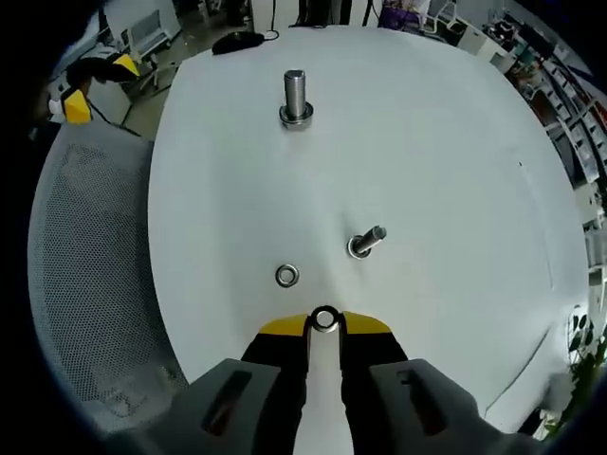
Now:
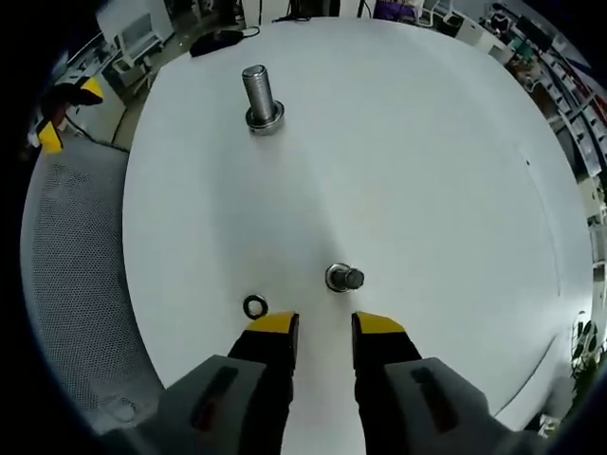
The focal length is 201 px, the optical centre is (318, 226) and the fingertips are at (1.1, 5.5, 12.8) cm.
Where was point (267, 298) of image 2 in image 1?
[297, 268]
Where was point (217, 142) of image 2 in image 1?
[249, 133]
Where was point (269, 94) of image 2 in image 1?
[303, 95]
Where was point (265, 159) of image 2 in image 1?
[294, 151]
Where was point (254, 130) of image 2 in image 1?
[286, 125]
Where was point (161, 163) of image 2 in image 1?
[191, 149]
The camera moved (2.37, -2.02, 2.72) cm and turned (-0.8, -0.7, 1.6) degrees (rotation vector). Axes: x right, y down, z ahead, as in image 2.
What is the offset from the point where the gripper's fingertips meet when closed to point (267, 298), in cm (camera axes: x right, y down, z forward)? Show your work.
Same point in image 1: (297, 268)
Lens distortion: too large to triangulate
Depth: about 13.6 cm
Right of the camera: about -3.7 cm
Down from the camera: about 5.3 cm
From the fingertips = (right, down, depth) - fingertips = (-3.7, 5.3, 13.6) - (1.1, 5.5, 12.8) = (-4.8, -0.2, 0.8) cm
Between the fingers? maybe
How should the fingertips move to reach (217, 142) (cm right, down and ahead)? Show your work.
Same point in image 1: (249, 133)
Lens distortion: too large to triangulate
Depth: about 16.8 cm
Right of the camera: about -9.9 cm
Down from the camera: about -8.3 cm
From the fingertips = (right, down, depth) - fingertips = (-9.9, -8.3, 16.8) - (1.1, 5.5, 12.8) = (-11.0, -13.8, 4.0) cm
Between the fingers? no
